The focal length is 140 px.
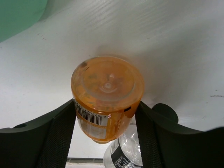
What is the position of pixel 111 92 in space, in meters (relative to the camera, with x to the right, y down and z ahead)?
(-0.001, 0.005, 0.117)

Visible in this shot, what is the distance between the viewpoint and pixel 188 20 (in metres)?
0.109

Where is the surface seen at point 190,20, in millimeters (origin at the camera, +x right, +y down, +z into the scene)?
(63, -52, 109)

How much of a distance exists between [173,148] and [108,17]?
0.372 ft

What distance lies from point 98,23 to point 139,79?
65 mm

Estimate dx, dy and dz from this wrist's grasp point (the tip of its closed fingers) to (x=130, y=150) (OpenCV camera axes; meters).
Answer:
(0.029, 0.061, 0.016)

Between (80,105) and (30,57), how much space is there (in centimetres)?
11.8

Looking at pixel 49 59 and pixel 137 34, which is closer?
pixel 137 34

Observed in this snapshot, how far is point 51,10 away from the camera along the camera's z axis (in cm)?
13.1

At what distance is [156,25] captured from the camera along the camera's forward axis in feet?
0.384

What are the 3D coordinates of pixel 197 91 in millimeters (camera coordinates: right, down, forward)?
(94, 6, 148)

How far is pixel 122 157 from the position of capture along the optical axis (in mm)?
179

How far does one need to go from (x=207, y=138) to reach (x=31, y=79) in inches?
8.85

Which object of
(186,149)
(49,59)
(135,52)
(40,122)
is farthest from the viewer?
(49,59)

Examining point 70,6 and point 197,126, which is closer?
point 70,6

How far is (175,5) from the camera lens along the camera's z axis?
105mm

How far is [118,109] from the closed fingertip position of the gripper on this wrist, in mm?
46

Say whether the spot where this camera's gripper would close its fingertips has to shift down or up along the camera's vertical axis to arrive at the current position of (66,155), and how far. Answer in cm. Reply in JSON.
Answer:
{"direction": "down", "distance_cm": 4.2}

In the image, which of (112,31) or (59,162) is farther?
(112,31)

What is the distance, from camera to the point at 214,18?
0.341ft

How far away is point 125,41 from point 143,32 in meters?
0.019

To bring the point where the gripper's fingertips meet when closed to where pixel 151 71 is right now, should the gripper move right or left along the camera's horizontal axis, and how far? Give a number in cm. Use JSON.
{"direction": "right", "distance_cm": 4.8}

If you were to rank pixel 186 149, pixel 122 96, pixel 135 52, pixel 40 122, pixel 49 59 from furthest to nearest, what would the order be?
pixel 49 59, pixel 135 52, pixel 122 96, pixel 40 122, pixel 186 149

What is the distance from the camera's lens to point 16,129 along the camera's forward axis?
7.0 cm

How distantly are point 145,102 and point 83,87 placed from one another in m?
0.092

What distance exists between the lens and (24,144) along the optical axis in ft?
0.197

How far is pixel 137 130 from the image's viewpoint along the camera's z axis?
0.132m
